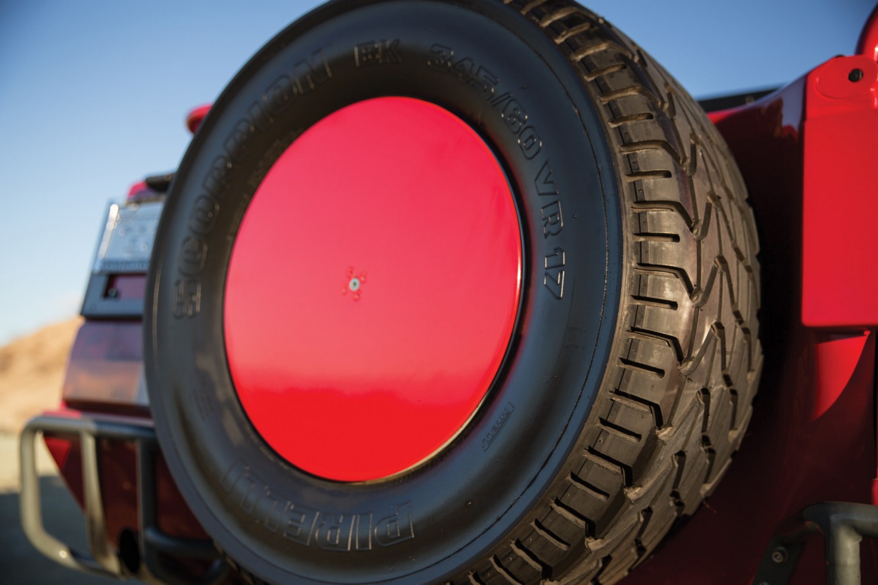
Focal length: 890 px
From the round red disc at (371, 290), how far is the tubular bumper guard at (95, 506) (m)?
0.64 m
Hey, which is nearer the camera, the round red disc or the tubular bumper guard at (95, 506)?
The round red disc
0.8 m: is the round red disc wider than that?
No
